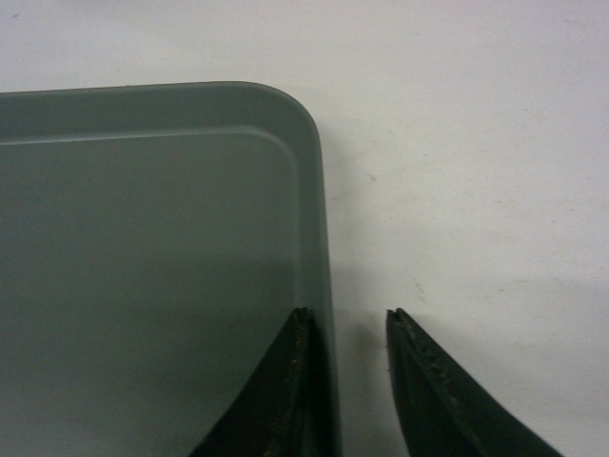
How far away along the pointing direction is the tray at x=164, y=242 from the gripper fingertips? about 2.5 centimetres
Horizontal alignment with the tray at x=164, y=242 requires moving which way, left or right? left
